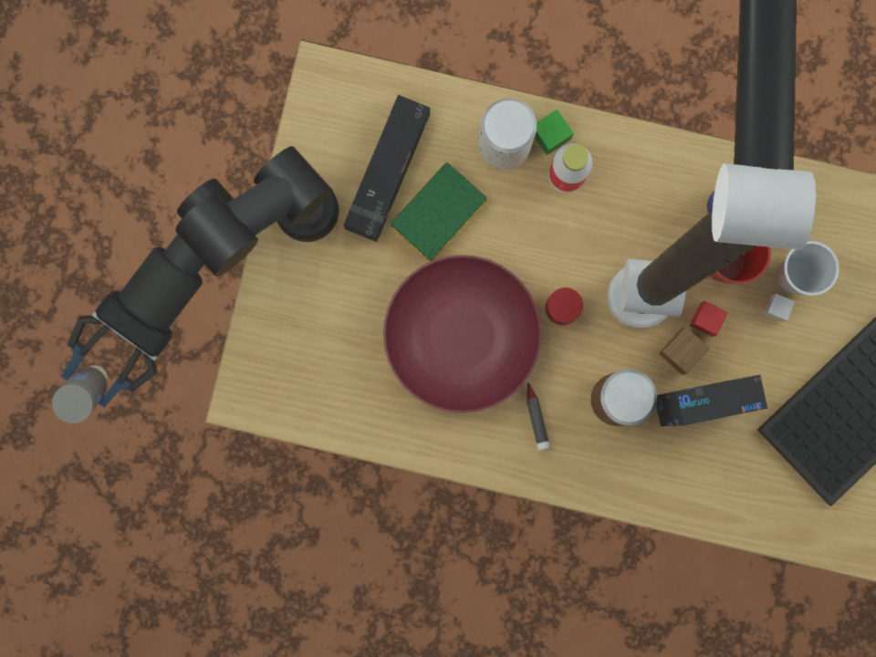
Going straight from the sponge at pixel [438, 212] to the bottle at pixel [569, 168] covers 0.6 feet.
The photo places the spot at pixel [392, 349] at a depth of 6.0 feet.
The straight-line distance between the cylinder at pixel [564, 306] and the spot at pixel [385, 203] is 0.8 feet.
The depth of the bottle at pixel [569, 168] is 5.7 feet.
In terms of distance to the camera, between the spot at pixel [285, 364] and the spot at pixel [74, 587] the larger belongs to the spot at pixel [74, 587].
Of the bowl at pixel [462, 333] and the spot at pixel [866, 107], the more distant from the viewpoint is the spot at pixel [866, 107].
